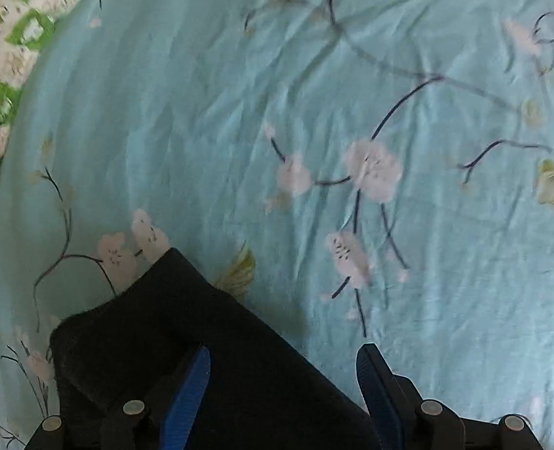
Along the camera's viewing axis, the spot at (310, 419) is 4.5 in out.
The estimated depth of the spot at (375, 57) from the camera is 5.2 in.
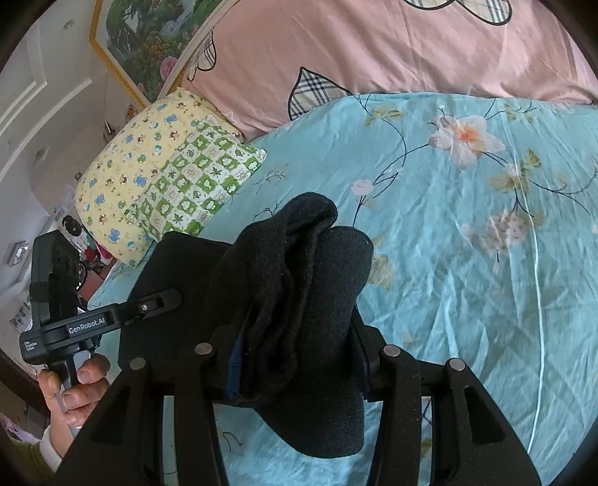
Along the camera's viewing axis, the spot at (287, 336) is 3.6 in out.
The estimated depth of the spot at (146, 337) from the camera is 6.3 in.
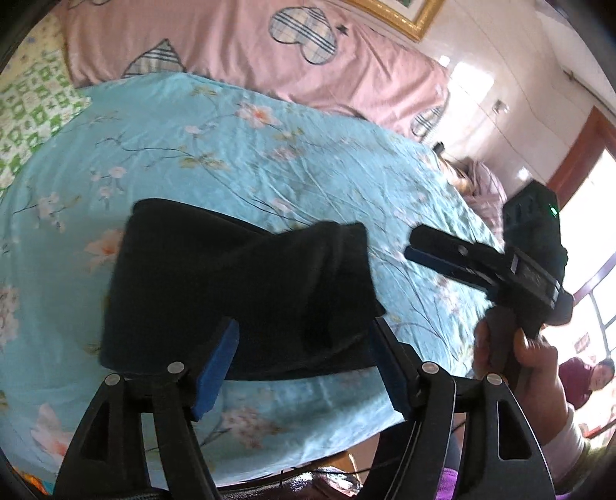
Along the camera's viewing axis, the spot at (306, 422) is 6.7 in out.
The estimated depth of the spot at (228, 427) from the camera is 6.1 in.
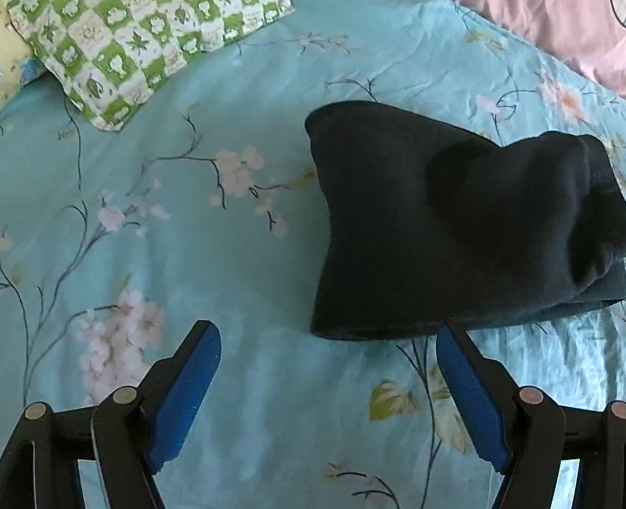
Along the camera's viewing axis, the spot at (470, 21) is 15.7 in out.
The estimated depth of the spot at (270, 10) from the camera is 16.1 in.
